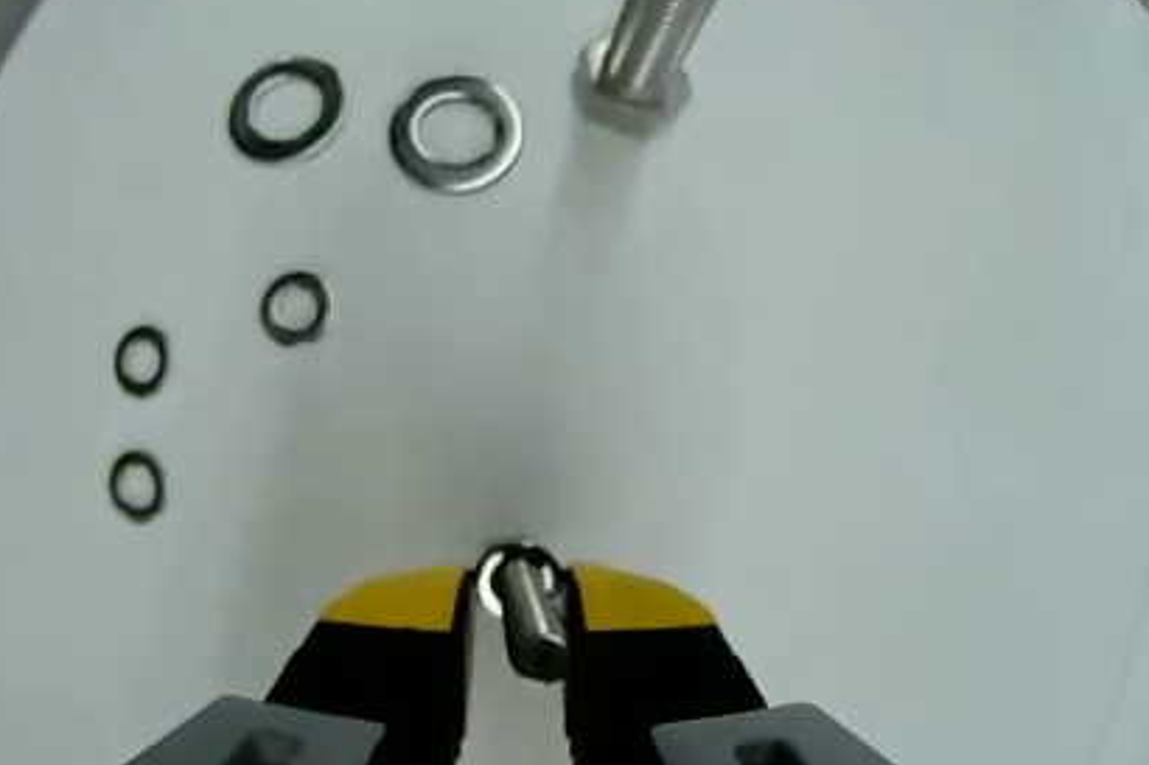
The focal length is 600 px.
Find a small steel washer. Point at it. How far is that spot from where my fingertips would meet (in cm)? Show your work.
Where the fingertips would meet: pixel (513, 581), depth ~ 12.5 cm
Small steel washer: pixel (455, 177), depth ~ 15.2 cm
Ahead = object depth - fingertip depth = 15.2 - 12.5 = 2.7 cm
Right of the fingertips ~ -1.5 cm
Down from the fingertips ~ -9.6 cm
Distance = sqrt(ahead**2 + right**2 + down**2) = sqrt(2.7**2 + (-1.5)**2 + (-9.6)**2) = 10.1 cm
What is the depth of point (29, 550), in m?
0.12
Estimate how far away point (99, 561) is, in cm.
12.4
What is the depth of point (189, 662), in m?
0.12
